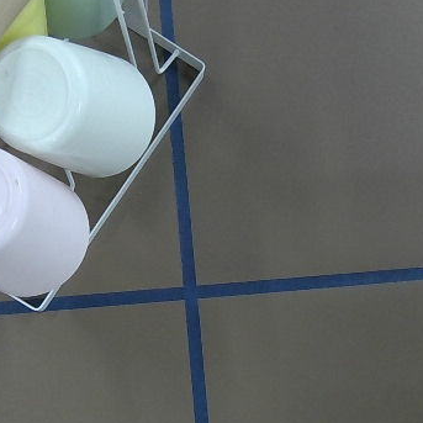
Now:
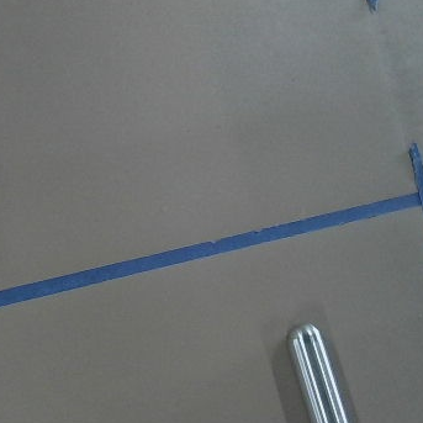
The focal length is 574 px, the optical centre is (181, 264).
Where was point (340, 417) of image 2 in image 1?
out of view
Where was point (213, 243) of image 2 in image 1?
out of view
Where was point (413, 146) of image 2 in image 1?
out of view
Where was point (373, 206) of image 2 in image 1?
out of view
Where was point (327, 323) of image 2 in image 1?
out of view
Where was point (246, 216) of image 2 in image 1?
out of view
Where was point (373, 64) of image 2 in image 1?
out of view
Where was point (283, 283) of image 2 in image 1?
out of view
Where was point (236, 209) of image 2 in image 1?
out of view
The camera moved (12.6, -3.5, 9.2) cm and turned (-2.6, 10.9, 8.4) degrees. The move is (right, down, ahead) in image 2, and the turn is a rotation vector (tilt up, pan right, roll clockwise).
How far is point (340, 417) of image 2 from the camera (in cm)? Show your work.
In image 1: out of view, so can't triangulate
Estimated depth ≈ 38.3 cm
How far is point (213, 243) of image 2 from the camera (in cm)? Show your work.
In image 1: out of view, so can't triangulate
Estimated depth ≈ 38.7 cm
